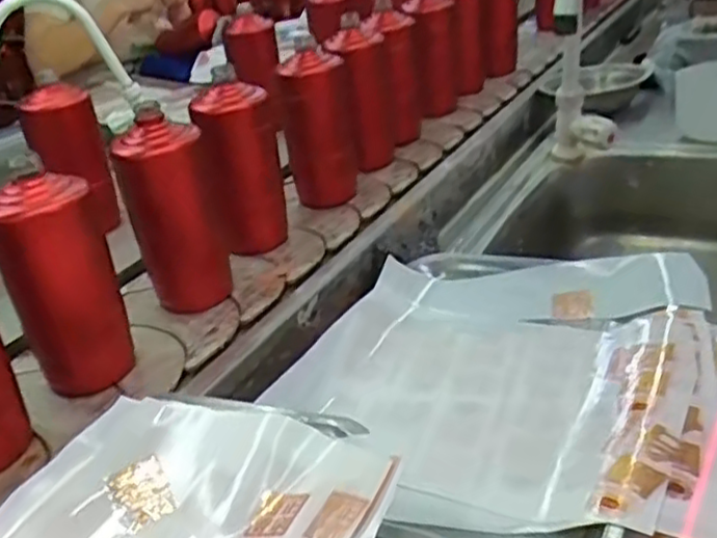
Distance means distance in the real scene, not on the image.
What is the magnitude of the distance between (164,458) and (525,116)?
794 mm

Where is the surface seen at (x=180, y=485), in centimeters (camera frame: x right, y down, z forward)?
(-11.2, 13.6, 46.5)

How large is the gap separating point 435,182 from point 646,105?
593 millimetres

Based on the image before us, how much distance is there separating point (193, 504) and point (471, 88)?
2.991 feet

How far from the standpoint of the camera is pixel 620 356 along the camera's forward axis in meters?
0.582

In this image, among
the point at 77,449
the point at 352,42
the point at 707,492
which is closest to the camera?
the point at 707,492

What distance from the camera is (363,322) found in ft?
2.261

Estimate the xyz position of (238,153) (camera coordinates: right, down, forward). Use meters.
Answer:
(-0.124, -0.119, 0.765)

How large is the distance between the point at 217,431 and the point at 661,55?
0.964 m

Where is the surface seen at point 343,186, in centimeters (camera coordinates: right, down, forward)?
(-1.9, -10.3, 92.1)

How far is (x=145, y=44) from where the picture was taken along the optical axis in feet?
5.223

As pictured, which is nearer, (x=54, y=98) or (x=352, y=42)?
(x=54, y=98)

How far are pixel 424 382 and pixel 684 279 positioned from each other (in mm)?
237

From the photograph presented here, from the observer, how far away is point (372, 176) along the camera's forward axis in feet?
3.176

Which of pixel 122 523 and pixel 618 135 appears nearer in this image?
pixel 122 523

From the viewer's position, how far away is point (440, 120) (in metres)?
1.130

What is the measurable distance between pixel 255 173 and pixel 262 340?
22.0 cm

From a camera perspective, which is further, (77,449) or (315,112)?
(315,112)

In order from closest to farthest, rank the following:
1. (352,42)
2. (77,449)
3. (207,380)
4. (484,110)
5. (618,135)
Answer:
(77,449) → (207,380) → (352,42) → (618,135) → (484,110)

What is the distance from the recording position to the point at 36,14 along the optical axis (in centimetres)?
144.5

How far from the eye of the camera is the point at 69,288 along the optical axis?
58.6 cm

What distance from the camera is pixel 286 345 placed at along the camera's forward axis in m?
0.656

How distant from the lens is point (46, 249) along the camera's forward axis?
563mm
